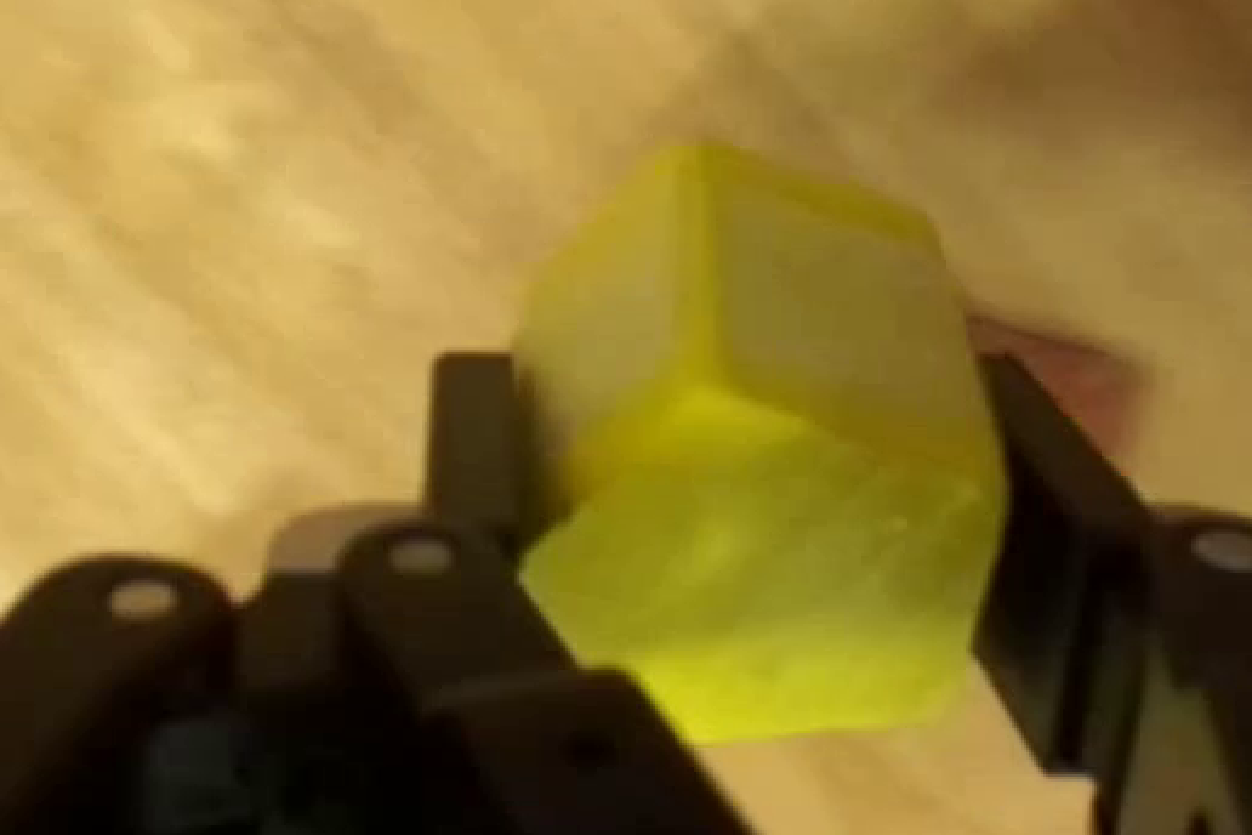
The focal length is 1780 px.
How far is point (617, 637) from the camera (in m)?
0.15
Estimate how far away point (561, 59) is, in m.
0.27
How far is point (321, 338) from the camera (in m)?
0.32
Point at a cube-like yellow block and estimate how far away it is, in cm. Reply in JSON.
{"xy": [763, 455], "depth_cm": 14.0}
